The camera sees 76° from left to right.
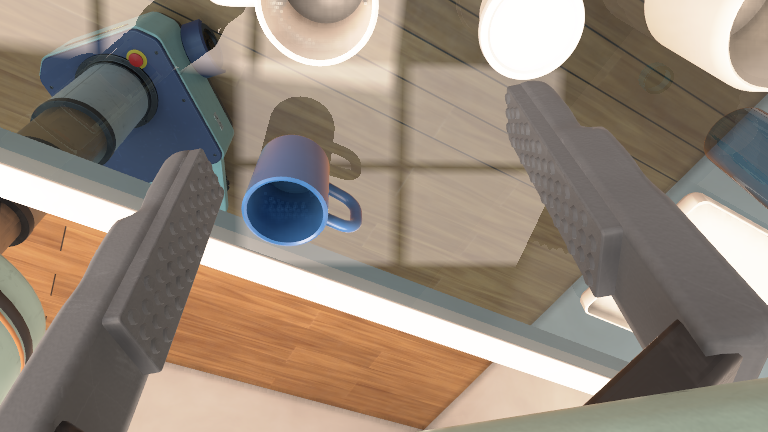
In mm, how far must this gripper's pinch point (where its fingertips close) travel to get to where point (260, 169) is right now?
286

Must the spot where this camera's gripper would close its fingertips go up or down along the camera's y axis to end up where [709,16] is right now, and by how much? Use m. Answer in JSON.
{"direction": "up", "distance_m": 0.110}

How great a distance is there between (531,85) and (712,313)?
74 millimetres

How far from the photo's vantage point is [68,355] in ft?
0.254

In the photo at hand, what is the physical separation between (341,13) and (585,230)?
345mm

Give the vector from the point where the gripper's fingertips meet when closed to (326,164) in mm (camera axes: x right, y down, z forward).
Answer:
(-45, -27, 311)

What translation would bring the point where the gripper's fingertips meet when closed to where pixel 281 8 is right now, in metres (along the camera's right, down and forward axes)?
(-0.066, -0.129, 0.218)

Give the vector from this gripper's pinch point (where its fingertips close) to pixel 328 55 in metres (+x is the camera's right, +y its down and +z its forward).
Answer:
(-0.030, -0.087, 0.194)

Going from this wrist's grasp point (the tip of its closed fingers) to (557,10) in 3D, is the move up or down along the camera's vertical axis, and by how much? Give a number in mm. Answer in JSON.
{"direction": "up", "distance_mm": 124}

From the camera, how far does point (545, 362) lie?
2.163 feet

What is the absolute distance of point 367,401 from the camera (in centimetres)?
249.1

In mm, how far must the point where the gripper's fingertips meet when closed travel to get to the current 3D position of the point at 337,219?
292

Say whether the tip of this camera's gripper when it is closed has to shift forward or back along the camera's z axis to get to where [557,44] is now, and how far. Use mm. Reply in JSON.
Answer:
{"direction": "forward", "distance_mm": 225}

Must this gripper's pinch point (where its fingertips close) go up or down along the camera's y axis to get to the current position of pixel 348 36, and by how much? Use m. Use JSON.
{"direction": "up", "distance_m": 0.106}

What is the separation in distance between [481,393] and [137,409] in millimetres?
1517

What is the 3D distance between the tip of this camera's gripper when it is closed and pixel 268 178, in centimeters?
26.2

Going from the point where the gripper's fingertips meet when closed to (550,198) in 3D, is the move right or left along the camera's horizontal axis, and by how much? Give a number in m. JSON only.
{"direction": "right", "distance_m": 0.042}

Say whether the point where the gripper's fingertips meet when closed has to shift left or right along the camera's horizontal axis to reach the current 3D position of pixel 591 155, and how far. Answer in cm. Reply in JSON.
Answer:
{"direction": "right", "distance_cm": 4.6}

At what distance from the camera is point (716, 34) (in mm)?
318

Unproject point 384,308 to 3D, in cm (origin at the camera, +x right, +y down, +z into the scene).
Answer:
(0.1, 11.0, 58.3)
